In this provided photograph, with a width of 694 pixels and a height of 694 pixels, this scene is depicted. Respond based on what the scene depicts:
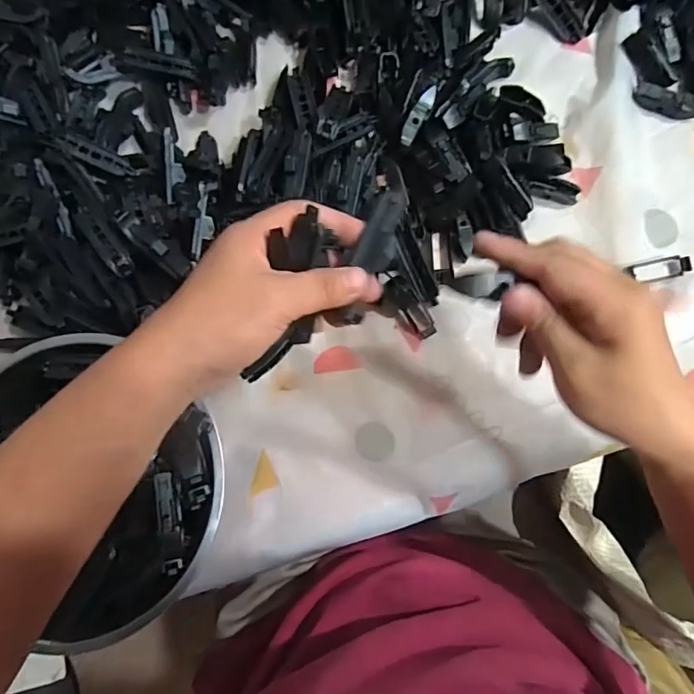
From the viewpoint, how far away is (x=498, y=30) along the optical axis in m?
0.417

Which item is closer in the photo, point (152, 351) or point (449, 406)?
point (152, 351)

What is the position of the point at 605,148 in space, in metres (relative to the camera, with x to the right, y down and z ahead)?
(0.212, -0.162, 0.394)

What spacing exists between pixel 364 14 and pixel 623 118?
234 mm

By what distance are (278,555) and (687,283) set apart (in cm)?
38.4

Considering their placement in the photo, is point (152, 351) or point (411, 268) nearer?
point (152, 351)

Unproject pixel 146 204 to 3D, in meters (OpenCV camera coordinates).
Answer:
(-0.163, -0.116, 0.391)

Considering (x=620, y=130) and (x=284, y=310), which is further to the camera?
(x=620, y=130)

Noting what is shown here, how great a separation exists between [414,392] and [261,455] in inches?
5.16

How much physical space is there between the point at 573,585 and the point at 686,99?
0.424m

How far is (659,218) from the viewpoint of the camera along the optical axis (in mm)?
387

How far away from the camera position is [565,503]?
0.401 m

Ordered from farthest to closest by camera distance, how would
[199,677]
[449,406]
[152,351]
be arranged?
[199,677] → [449,406] → [152,351]

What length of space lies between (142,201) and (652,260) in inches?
16.18

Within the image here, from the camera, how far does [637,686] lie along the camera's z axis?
0.384 m

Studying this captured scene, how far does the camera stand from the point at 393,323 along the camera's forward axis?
0.391 meters

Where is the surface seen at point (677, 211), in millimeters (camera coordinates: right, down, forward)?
(265, -109, 386)

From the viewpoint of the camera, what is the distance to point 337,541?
1.260 feet

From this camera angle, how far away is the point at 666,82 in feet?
1.302

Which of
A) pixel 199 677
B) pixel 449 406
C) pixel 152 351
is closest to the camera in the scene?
pixel 152 351

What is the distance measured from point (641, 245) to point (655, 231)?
0.64 inches

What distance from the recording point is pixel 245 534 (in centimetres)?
37.6

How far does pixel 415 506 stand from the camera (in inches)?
14.74
